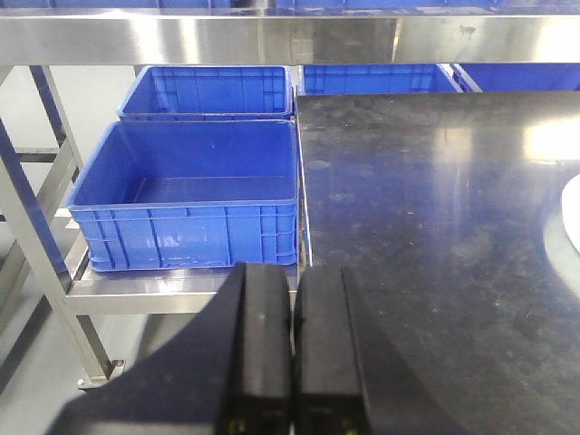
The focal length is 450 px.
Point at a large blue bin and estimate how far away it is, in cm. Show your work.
Pixel: (323, 79)
Opposite edges: (302, 80), (449, 78)
Size in the image = √((449 - 302)² + (80 - 78)²) = 147 px
Real size ≈ 36.6 cm
Distance from the camera = focal length · real size / size in the image = 450 · 36.6 / 147 = 112.0 cm
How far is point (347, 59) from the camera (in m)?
0.56
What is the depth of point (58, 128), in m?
1.39
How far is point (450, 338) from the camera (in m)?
0.30
